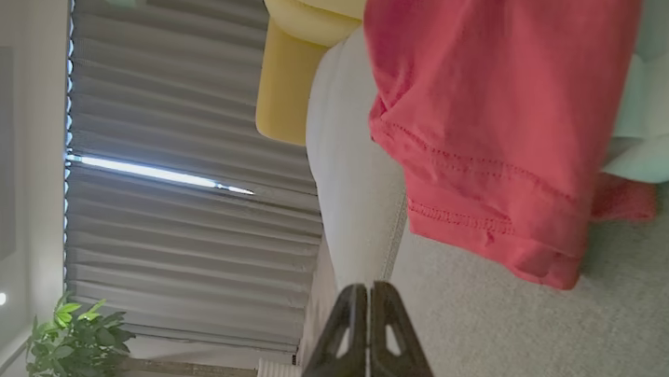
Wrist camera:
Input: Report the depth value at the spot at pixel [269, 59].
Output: ~2.79 m
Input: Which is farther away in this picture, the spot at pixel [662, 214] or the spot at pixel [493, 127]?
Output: the spot at pixel [493, 127]
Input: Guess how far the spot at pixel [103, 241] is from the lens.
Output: ~3.85 m
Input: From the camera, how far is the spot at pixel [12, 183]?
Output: ~3.50 m
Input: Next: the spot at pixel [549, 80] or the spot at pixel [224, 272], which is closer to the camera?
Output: the spot at pixel [549, 80]
